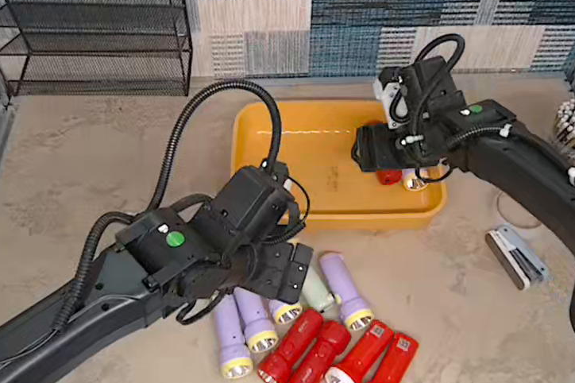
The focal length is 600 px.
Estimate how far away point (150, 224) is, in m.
0.526
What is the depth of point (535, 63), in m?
1.249
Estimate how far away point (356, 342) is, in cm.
87.5
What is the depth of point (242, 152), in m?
1.094
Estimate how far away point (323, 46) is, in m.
1.205
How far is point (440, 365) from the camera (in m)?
0.871
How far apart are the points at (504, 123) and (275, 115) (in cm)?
25.2
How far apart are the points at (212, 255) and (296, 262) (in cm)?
18.5
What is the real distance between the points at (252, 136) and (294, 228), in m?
0.514
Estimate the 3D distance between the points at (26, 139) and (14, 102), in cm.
12.8
